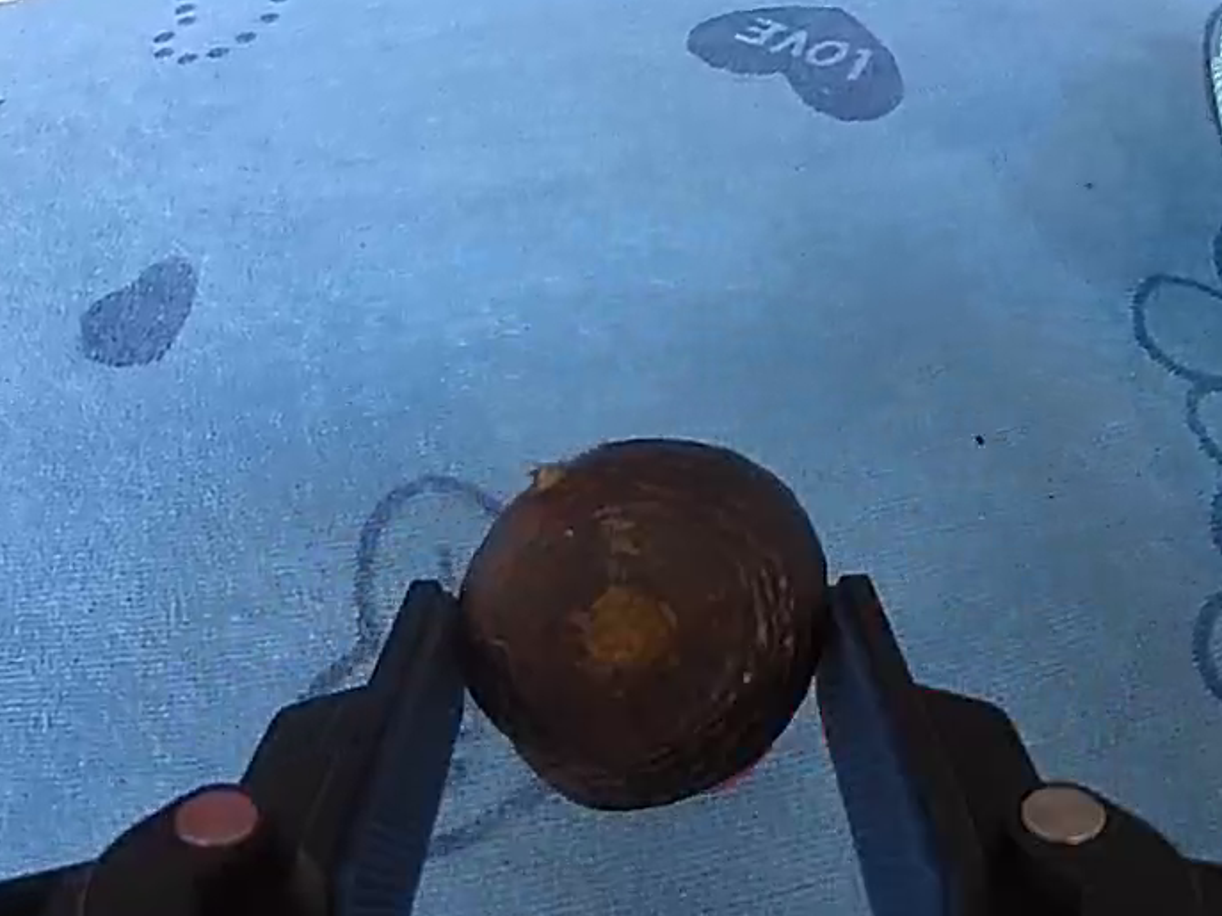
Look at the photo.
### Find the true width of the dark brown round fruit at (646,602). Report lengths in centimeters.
3.9

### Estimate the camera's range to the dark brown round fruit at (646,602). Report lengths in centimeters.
10.9

